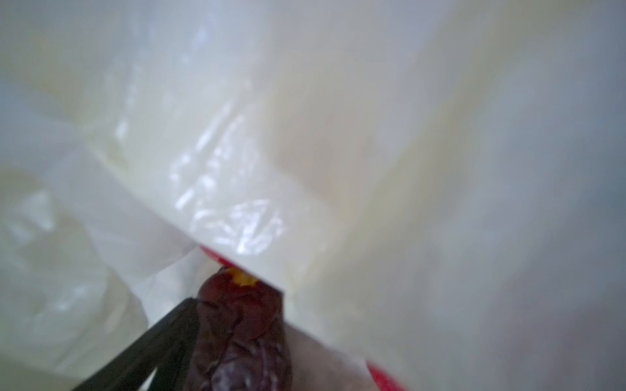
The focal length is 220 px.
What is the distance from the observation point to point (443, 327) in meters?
0.075

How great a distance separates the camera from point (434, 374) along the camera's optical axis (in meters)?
0.081

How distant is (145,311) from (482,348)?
21.4cm

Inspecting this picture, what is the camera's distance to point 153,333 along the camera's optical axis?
74mm

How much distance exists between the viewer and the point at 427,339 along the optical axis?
8.6 cm

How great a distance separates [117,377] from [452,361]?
0.099 metres

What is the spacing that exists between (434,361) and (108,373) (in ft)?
0.346

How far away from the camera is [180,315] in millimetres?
84

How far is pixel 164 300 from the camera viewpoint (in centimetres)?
15.0

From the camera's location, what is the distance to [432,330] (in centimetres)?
8.2

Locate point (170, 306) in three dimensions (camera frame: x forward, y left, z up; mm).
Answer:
(150, 93, -73)

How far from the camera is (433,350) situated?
8.4cm

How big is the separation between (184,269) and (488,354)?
7.80 inches

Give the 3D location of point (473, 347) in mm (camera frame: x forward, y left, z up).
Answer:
(131, -100, -87)

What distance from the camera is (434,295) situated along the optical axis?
0.131 meters

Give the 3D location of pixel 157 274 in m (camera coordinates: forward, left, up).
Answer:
(0.147, 0.100, -0.052)
